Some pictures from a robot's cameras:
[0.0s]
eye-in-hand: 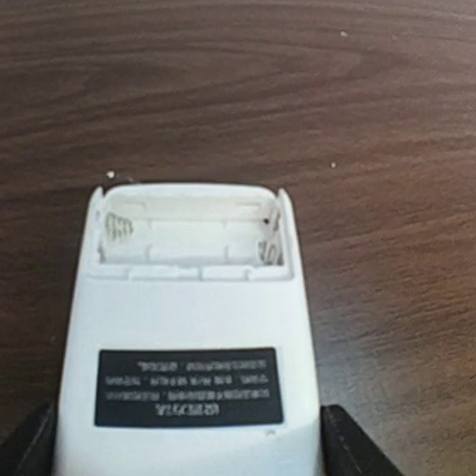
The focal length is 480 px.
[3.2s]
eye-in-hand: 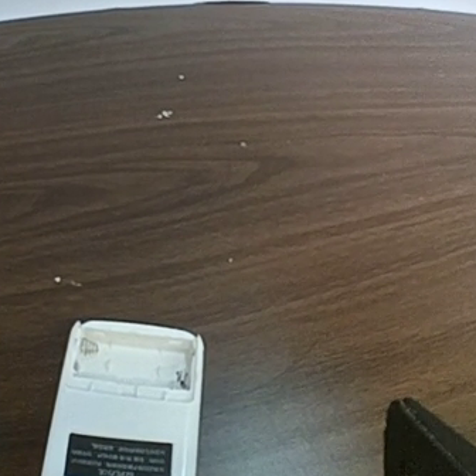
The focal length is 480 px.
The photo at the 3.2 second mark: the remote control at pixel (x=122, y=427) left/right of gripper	left
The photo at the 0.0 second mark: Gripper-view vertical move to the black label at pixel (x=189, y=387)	up
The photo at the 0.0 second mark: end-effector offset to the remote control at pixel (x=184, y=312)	left: 0.1 centimetres, up: 2.3 centimetres and forward: 1.4 centimetres
